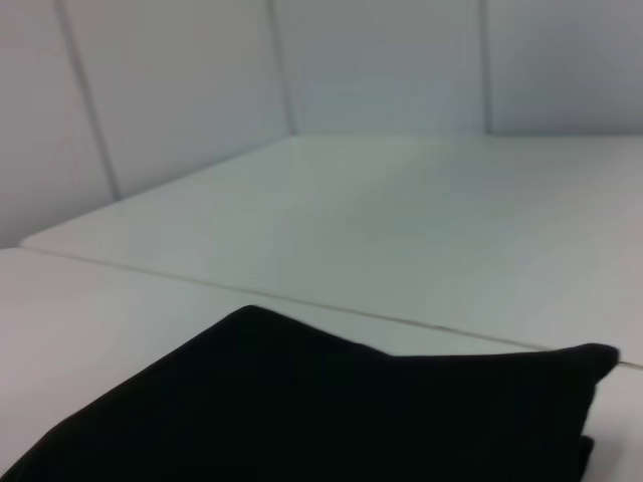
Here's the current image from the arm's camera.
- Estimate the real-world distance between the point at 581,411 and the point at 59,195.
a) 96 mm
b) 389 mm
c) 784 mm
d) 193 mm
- c
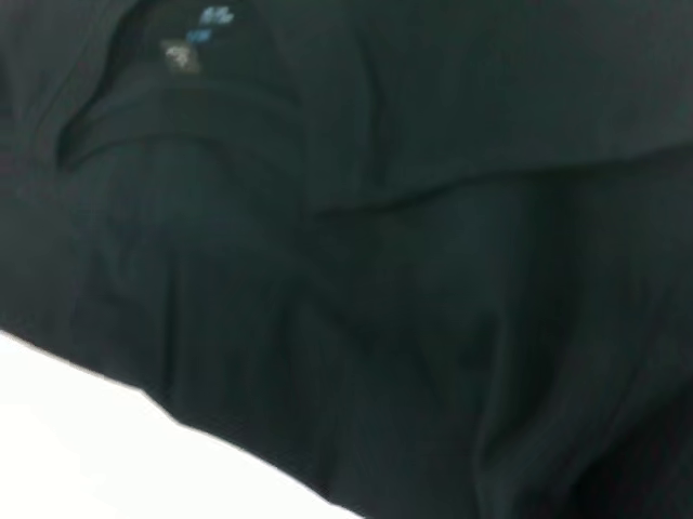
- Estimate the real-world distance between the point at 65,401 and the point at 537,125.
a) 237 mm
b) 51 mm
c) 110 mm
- a
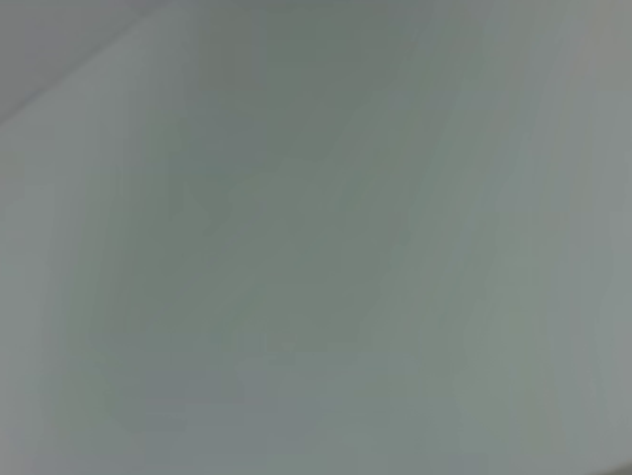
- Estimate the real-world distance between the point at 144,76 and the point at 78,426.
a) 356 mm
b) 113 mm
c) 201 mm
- a
